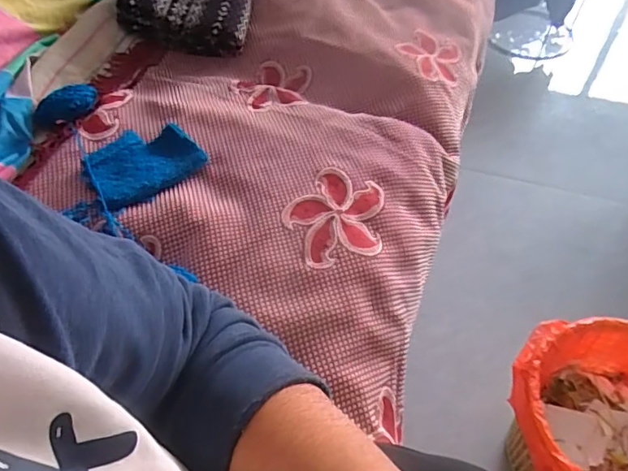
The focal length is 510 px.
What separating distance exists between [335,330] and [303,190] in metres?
0.186

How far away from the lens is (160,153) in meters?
0.675

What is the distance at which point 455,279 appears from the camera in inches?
43.79

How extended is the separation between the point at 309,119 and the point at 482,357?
61.0 centimetres

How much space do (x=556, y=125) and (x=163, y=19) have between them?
3.772 feet

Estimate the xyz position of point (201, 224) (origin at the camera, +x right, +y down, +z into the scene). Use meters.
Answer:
(-0.139, -0.013, 0.621)

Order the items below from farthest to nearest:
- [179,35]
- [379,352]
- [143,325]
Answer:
[179,35], [379,352], [143,325]

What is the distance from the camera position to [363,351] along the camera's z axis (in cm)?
59.9

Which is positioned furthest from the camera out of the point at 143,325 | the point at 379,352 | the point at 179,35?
the point at 179,35

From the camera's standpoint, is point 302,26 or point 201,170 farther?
point 302,26

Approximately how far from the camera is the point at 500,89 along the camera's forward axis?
152.6cm

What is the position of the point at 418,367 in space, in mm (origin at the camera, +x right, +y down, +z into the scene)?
(211, 267, 1052)

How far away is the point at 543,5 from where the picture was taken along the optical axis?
1.580 m

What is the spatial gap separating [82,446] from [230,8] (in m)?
0.810

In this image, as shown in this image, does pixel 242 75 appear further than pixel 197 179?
Yes

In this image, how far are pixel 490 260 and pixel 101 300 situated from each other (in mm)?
1064

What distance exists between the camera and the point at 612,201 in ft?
4.393

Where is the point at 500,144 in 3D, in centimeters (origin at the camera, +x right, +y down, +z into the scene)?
(49.5, -24.2, 140.3)

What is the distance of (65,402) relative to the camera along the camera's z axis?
0.167m

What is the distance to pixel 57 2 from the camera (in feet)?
2.721

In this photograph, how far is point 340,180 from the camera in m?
0.681

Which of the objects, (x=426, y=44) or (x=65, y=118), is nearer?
(x=65, y=118)

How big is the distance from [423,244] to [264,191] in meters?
0.224
